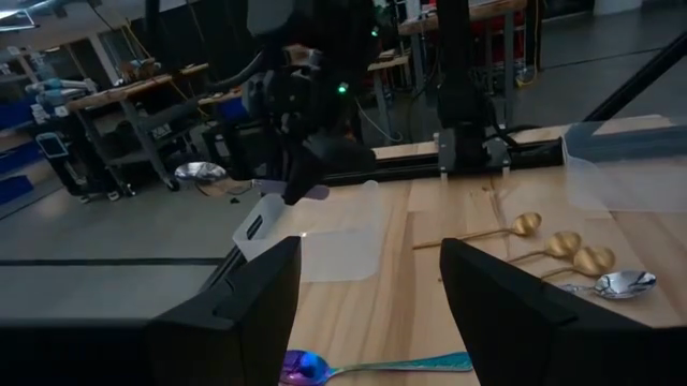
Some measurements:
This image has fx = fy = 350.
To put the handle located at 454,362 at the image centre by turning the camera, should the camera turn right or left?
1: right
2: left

1

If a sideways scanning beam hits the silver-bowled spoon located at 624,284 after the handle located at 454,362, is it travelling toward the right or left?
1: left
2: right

2

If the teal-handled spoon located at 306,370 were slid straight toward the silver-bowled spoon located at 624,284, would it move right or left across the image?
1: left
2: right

2

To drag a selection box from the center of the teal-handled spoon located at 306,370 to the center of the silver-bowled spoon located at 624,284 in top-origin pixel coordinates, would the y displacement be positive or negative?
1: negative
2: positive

1

